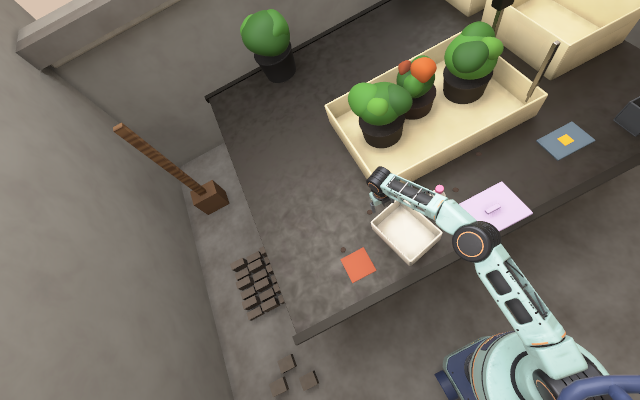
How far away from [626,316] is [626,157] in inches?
39.05

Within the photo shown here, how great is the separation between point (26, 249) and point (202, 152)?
1.925 m

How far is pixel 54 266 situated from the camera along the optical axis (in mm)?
1301

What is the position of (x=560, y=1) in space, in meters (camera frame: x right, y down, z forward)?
(1.438, -1.187, 1.800)

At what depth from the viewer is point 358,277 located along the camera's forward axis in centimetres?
142.0

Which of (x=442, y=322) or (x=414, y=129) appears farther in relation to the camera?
(x=442, y=322)

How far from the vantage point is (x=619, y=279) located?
1.798 metres

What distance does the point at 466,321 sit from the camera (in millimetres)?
1893

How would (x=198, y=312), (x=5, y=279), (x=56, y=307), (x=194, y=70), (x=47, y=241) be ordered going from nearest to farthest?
(x=5, y=279), (x=56, y=307), (x=47, y=241), (x=198, y=312), (x=194, y=70)

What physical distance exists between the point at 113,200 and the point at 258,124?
1.024 meters

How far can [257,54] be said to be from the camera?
80.01 inches

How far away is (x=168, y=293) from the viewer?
1.932m

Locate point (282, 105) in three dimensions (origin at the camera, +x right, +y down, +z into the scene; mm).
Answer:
(-252, -635, 2024)

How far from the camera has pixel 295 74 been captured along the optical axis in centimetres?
212.2

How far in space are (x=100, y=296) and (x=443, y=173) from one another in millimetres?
1792

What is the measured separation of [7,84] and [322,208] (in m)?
1.754

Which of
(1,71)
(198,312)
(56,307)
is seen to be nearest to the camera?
(56,307)

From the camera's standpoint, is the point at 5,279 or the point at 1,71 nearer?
the point at 5,279

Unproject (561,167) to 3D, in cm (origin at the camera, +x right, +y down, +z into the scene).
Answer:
(113.8, -15.3, 141.8)

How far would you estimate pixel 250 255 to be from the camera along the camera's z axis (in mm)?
2387

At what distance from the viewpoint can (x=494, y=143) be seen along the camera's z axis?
5.082 feet

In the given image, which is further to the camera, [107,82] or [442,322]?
[107,82]

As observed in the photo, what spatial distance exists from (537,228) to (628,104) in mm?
916
